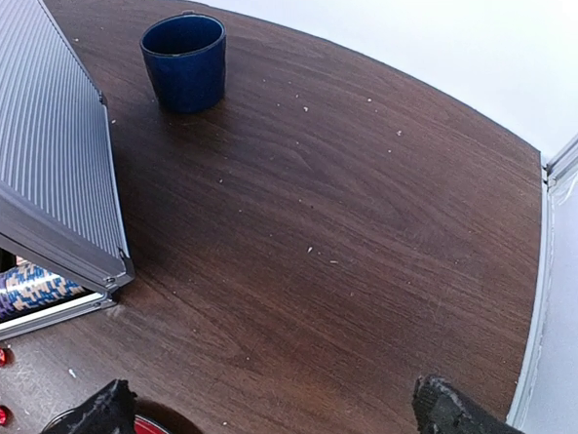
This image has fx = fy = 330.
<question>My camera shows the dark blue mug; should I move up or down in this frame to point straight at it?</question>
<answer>Up</answer>
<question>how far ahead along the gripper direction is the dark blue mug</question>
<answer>25.2 centimeters</answer>
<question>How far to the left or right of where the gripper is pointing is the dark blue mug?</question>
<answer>Left 9.2 centimeters</answer>
